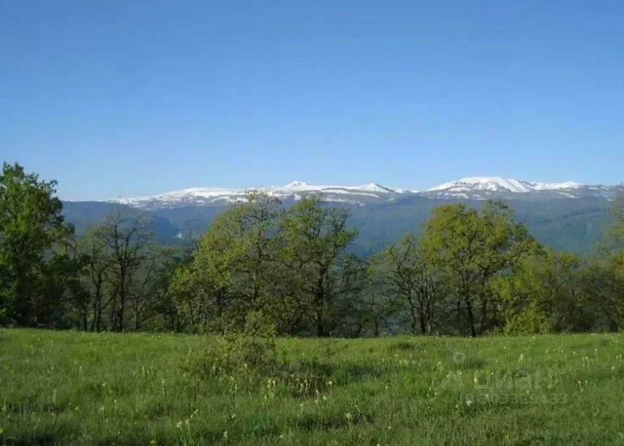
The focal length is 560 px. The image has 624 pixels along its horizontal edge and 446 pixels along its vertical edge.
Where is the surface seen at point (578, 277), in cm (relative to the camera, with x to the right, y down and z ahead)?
(2870, 584, 6038)

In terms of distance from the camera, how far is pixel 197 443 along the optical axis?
20.8 feet

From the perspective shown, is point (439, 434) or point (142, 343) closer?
point (439, 434)

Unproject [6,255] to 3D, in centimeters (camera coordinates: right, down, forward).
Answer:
(-2185, 231, 4009)

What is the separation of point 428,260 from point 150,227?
30031mm

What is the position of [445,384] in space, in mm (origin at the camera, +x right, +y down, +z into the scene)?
(2252, 2731, 9484)

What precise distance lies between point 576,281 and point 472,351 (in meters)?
51.3

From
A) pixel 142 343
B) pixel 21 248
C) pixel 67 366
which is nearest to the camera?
pixel 67 366

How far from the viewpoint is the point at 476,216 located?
5512 centimetres

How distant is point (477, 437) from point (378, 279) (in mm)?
54700

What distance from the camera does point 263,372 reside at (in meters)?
10.1

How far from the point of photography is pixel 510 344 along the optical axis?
17.1 metres

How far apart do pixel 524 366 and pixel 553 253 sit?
181 ft

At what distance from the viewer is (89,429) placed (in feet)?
22.5

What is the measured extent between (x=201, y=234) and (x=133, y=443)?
157 ft

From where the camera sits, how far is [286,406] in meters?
7.87

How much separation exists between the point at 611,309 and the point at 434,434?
6124 centimetres

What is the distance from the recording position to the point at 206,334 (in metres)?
12.1

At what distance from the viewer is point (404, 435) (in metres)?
6.48

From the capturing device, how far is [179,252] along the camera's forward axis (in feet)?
228

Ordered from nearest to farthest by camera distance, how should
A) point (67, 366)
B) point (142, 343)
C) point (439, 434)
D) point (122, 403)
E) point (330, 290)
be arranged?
point (439, 434)
point (122, 403)
point (67, 366)
point (142, 343)
point (330, 290)

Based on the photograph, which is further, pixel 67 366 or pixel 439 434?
pixel 67 366

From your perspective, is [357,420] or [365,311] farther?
[365,311]
